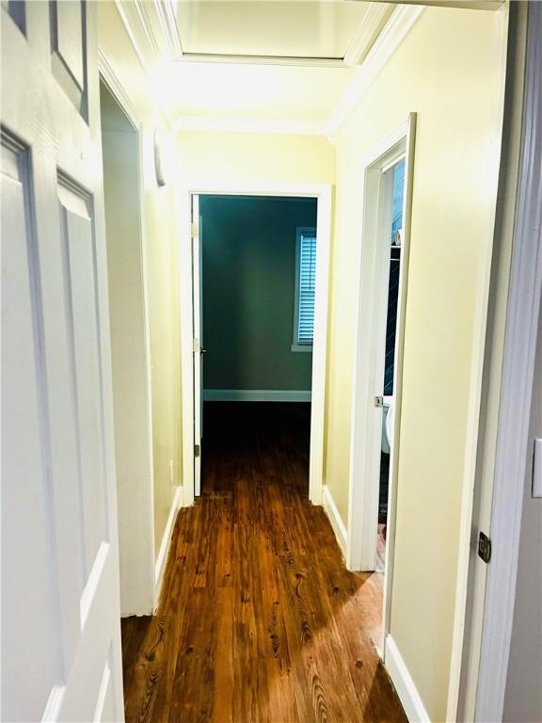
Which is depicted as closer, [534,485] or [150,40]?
[534,485]

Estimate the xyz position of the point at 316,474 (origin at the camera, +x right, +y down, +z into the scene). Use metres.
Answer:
(0.31, 0.77, 3.20)

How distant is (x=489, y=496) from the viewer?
1.01 m

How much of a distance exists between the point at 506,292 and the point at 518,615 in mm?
740

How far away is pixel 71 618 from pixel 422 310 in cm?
129

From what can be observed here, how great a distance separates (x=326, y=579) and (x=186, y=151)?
255 cm

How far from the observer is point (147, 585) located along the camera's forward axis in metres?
2.10

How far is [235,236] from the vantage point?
5566 mm

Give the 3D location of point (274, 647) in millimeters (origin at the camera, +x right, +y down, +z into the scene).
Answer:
(14, 1175, 1948)

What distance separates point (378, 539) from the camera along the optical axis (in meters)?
2.76

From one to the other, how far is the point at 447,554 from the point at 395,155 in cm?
157

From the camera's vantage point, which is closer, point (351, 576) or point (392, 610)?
point (392, 610)

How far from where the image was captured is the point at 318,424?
3119mm

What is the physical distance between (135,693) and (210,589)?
0.63m

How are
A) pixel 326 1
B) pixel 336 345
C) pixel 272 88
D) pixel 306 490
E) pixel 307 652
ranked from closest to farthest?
1. pixel 326 1
2. pixel 307 652
3. pixel 272 88
4. pixel 336 345
5. pixel 306 490

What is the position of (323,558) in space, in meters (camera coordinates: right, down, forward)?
(0.29, 1.08, 2.59)

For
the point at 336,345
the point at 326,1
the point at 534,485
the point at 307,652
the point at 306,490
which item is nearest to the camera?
the point at 534,485

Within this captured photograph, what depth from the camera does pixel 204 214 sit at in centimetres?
547

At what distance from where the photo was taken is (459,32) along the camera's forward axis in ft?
4.23

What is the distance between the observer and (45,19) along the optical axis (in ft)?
1.87

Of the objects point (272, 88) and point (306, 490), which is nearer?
point (272, 88)

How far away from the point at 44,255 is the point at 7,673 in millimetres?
458

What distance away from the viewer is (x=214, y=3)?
5.36 feet
